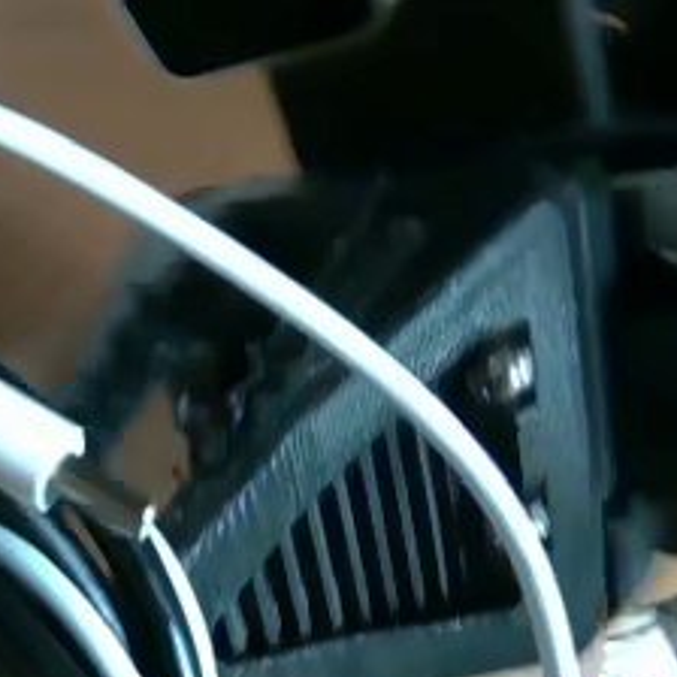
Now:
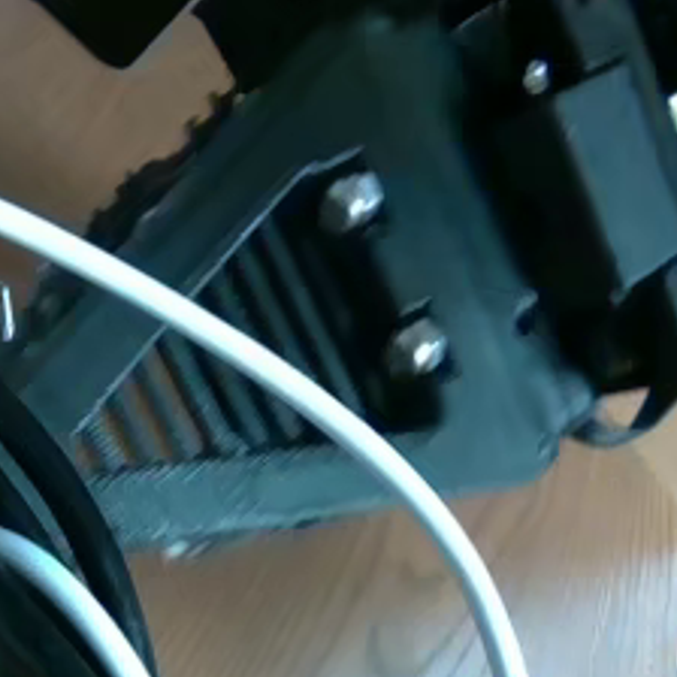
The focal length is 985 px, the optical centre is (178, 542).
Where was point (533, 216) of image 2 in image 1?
moved
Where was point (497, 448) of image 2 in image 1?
moved
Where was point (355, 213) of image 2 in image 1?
moved
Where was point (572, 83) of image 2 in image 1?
moved
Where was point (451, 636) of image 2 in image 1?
out of view
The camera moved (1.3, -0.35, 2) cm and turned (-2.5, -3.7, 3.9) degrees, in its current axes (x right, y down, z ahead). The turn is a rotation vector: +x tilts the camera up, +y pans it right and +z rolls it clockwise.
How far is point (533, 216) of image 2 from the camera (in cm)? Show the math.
Match in image 1: it moved, so can't triangulate
Depth by eye ≈ 12.8 cm
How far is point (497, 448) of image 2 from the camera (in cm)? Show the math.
Match in image 1: it moved, so can't triangulate
Depth by eye ≈ 13.1 cm
